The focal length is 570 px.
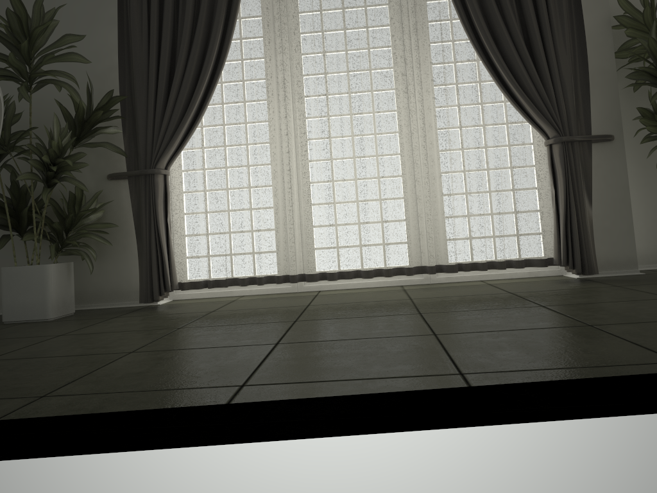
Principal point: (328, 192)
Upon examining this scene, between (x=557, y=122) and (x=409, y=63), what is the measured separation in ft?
3.60

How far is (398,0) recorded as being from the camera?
162 inches

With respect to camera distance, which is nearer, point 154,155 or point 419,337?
point 419,337

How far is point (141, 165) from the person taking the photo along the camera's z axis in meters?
3.93

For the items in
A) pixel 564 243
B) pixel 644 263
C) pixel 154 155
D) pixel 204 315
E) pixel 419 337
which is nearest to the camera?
pixel 419 337

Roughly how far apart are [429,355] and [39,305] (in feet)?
9.08

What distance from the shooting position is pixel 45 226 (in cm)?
421

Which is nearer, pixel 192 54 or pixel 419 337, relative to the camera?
pixel 419 337

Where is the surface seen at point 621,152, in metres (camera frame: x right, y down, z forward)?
(2.05, -0.28, 3.97)

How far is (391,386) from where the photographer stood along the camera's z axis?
1.49 meters

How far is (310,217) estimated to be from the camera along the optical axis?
3.98 meters

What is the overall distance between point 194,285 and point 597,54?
3317 mm

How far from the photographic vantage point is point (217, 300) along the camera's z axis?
415 centimetres

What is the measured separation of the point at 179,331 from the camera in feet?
8.93

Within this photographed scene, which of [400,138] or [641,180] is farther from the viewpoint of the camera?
[641,180]

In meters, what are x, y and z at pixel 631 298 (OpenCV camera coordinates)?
(1.48, 0.52, 2.77)

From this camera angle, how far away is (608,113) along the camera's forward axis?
13.1ft

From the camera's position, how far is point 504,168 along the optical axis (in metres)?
4.01

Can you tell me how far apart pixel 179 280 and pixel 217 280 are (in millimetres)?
290

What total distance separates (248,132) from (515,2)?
2.08 metres

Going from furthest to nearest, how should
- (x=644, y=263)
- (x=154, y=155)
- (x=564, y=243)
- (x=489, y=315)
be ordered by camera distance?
(x=644, y=263) → (x=154, y=155) → (x=564, y=243) → (x=489, y=315)

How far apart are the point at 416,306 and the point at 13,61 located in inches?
107

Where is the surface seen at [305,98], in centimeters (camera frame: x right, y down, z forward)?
(-18, -74, 444)
